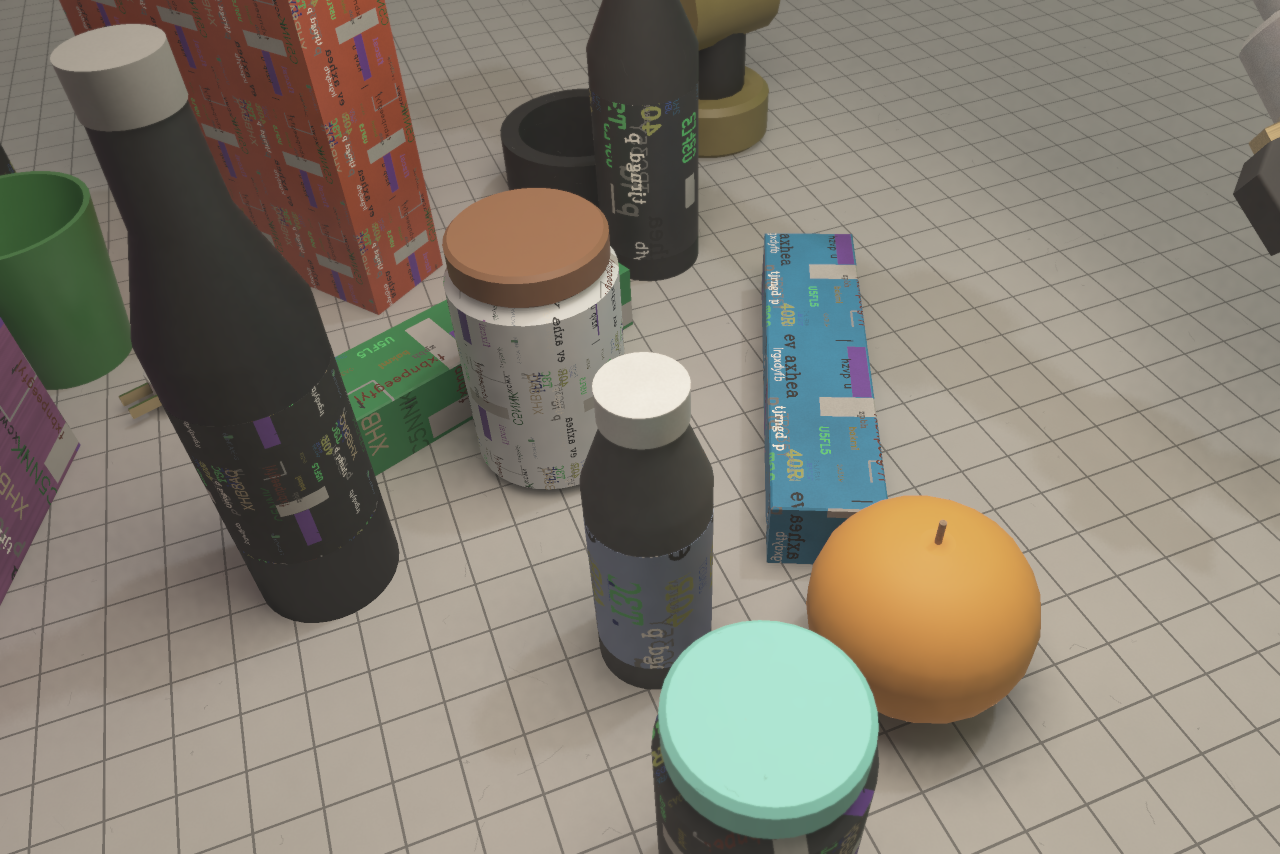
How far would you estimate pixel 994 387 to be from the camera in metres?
0.495

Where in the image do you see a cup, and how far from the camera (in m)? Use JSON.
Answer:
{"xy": [59, 280], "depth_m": 0.480}

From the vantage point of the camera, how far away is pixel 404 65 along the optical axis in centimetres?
78.6

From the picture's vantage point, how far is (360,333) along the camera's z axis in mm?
547

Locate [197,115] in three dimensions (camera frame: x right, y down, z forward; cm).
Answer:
(-23.7, -16.7, 53.1)

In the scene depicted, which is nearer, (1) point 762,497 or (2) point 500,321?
(2) point 500,321

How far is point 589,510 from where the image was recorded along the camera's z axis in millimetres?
323

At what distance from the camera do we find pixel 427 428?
47.5cm

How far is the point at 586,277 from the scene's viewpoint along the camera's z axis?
38.5 centimetres

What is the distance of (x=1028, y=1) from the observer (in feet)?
2.702

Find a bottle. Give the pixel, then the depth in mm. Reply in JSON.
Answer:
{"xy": [231, 339], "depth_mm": 312}

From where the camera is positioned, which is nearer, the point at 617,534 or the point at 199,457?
the point at 617,534

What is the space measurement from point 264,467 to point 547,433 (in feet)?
0.399

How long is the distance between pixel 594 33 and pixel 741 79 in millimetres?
188

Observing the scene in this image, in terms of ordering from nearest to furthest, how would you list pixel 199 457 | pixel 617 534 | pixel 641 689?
pixel 617 534, pixel 199 457, pixel 641 689

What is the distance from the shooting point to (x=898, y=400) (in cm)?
49.1

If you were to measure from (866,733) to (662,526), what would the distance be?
9.6 centimetres

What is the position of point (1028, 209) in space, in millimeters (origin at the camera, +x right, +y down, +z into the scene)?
(238, -133, 606)

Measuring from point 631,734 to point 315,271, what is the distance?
1.100ft
